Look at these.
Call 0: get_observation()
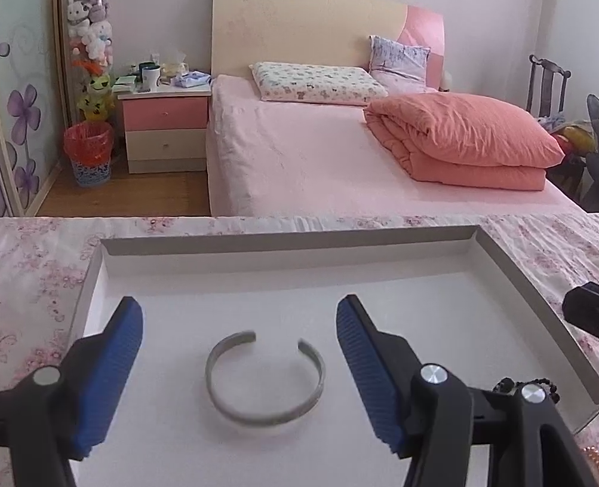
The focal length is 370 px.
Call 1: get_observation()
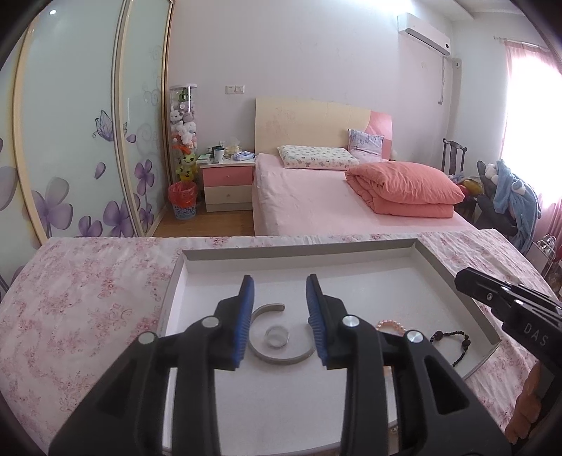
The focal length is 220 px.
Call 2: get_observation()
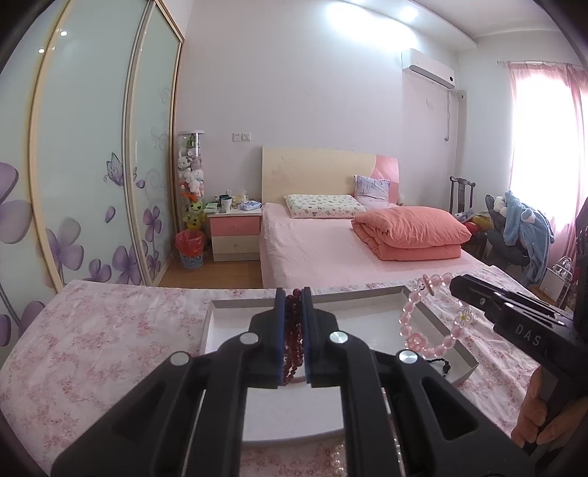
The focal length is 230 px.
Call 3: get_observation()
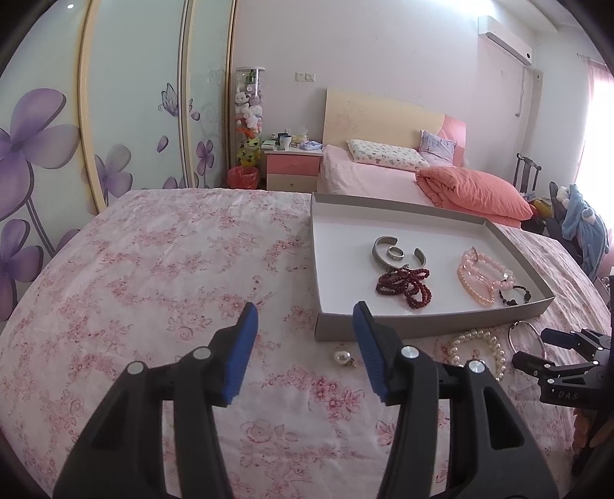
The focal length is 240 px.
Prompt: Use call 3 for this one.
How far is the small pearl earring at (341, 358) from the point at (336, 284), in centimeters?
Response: About 8.2 centimetres.

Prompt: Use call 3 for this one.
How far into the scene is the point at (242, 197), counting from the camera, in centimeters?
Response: About 37.1 centimetres.

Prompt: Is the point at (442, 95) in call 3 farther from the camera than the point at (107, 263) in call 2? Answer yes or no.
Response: Yes.

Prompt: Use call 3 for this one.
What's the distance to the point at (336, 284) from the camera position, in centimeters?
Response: About 22.7 centimetres.

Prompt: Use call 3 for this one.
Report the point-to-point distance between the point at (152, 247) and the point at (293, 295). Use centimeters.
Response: About 18.8 centimetres.

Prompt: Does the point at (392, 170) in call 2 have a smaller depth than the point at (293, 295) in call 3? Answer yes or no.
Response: No.

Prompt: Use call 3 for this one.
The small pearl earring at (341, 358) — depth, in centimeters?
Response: About 15.9 centimetres.

